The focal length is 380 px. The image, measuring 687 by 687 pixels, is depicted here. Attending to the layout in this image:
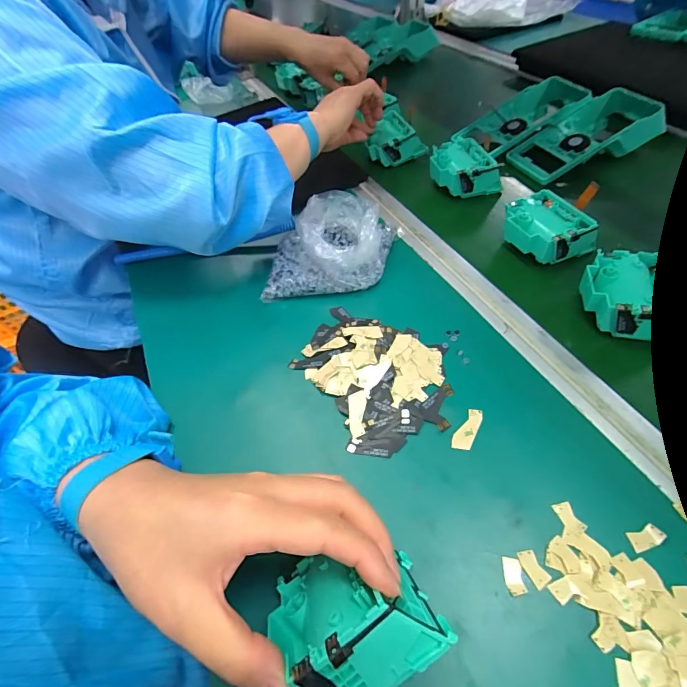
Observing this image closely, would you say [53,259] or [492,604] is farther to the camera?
[53,259]

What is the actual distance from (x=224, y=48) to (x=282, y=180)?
46.0 cm

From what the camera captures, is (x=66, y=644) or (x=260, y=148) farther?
(x=260, y=148)

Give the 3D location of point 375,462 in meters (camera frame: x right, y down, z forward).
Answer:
(0.024, 0.089, 0.287)

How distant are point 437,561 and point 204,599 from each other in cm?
14.3

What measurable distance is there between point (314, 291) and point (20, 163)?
268mm

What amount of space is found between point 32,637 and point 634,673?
297mm

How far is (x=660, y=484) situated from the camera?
259mm

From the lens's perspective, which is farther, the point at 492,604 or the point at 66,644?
the point at 492,604

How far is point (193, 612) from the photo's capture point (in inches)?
6.67

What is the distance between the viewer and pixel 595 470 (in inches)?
10.57

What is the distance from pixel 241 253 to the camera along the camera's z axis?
0.459m

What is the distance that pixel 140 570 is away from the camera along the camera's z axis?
177 millimetres

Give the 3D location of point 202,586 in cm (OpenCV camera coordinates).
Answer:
(-6.4, 11.0, 17.3)

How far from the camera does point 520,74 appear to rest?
0.749m

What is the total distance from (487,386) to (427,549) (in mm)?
136

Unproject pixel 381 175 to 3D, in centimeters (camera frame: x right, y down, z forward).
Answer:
(5.7, -25.1, 57.4)

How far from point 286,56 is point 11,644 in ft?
2.432

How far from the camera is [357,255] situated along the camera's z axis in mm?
368

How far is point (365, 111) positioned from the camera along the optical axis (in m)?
0.529

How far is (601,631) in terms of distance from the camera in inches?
8.40

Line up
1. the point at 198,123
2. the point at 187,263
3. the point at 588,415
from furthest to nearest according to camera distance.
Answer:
the point at 187,263, the point at 198,123, the point at 588,415

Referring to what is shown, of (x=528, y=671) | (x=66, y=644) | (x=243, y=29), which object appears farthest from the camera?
(x=243, y=29)
